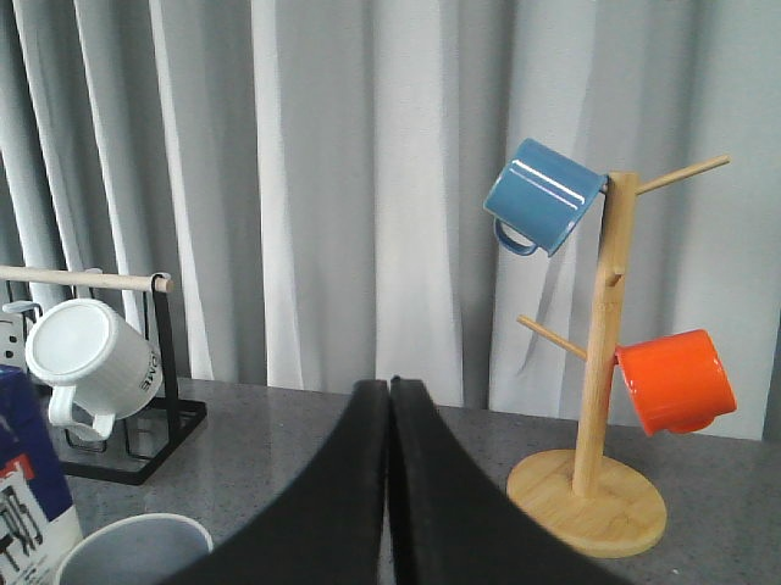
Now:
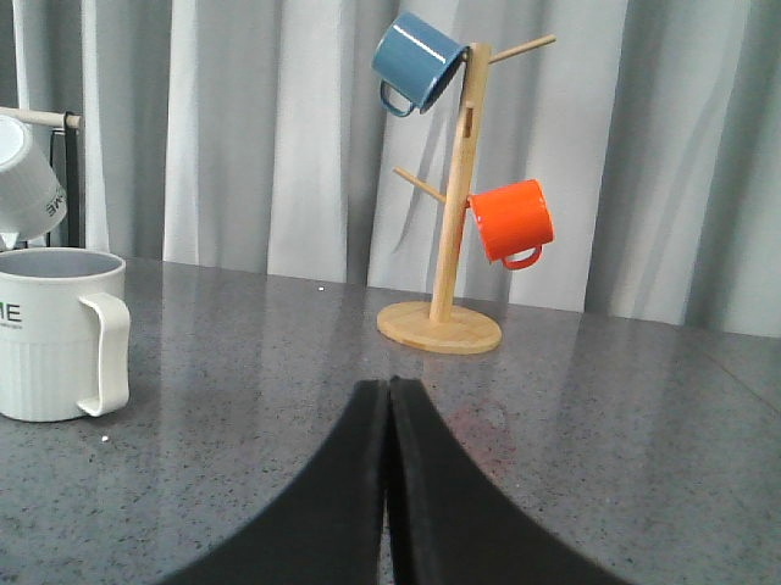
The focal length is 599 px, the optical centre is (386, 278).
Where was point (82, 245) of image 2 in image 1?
[186, 374]
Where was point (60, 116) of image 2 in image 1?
[148, 280]
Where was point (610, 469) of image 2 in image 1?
out of view
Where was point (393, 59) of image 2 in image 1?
[515, 200]
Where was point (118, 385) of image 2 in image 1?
out of view
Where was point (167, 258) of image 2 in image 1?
[272, 383]
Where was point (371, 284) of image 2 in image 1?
[494, 408]
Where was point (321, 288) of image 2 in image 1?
hidden
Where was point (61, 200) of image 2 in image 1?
[155, 370]
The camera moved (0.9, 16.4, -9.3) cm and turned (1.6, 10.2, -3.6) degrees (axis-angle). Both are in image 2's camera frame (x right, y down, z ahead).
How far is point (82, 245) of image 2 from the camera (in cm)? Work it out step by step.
Match in image 1: (186, 374)
Lens distortion: small
Without the rotation = (186, 374) rotated by (-1.6, -10.2, 3.6) degrees = (50, 382)
Parallax in y = 382 − 245 = 137 px
Pixels from centre = 382 − 278 = 104 px
Depth = (focal length × move down − pixels from centre × move ahead) ÷ parallax = (599 × 16.4 − 104 × (-9.3)) ÷ 137 = (9823.6 − (-967.2)) ÷ 137 = 10790.8 ÷ 137 = 78.8 cm
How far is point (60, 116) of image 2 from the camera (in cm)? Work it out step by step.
Match in image 1: (148, 280)
Lens distortion: small
Without the rotation = (148, 280) rotated by (-1.6, -10.2, 3.6) degrees = (13, 278)
Parallax in y = 278 − 116 = 162 px
Pixels from centre = 278 − 278 = 0 px
Depth = (focal length × move down − pixels from centre × move ahead) ÷ parallax = (599 × 16.4 − 0 × (-9.3)) ÷ 162 = (9823.6 − 0) ÷ 162 = 9823.6 ÷ 162 = 60.6 cm
